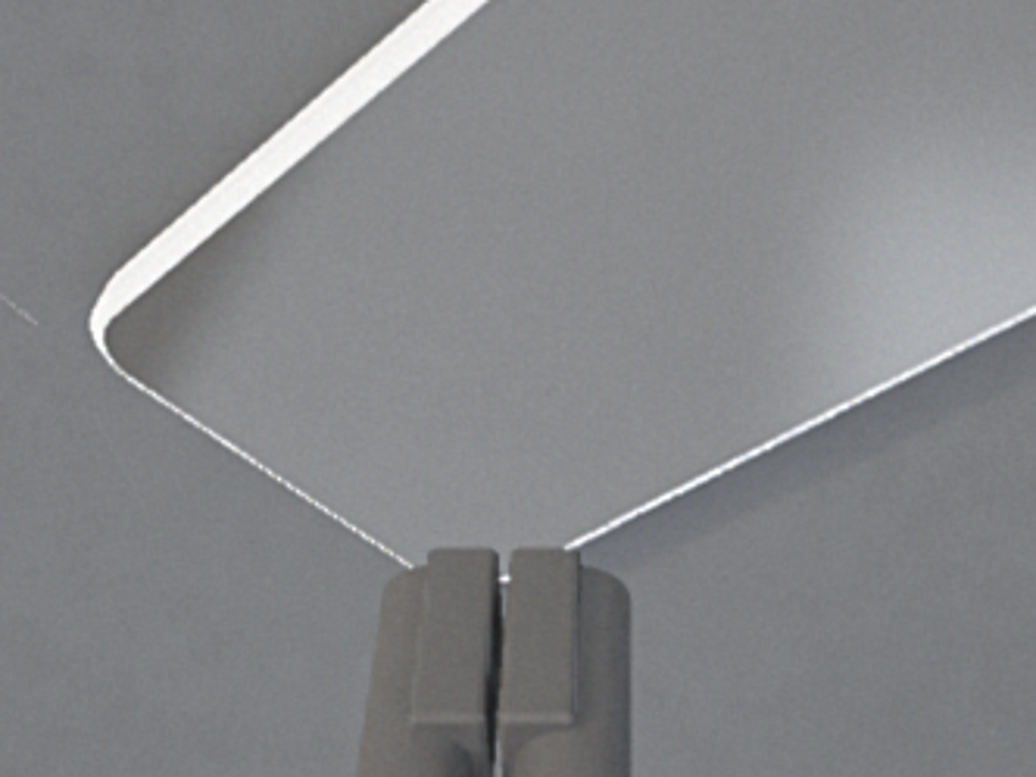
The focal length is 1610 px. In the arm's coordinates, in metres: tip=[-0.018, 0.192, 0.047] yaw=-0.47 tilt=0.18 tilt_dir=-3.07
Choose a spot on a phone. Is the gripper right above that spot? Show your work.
Phone: at (744, 148)
Where the gripper would land: (618, 159)
Offset right in the picture ≈ 0.013 m
Offset up in the picture ≈ 0.003 m
Picture right, in the arm's axes = (cos(yaw), sin(yaw)) = (cos(-0.47), sin(-0.47)) = (0.892, -0.453)
Picture up, in the arm's axes = (-sin(yaw), cos(yaw)) = (0.453, 0.892)
Move = offset right × picture right + offset up × picture up = 0.013 × (0.892, -0.453) + 0.003 × (0.453, 0.892) = (0.013, -0.003) m
New position = tip + move = (-0.018, 0.192) + (0.013, -0.003) = (-0.005, 0.189) m
Length of the move = √(0.013² + (-0.003)²) = 0.013 m
Lined up (within 0.02 m)? 0.013 < 0.02, so yes
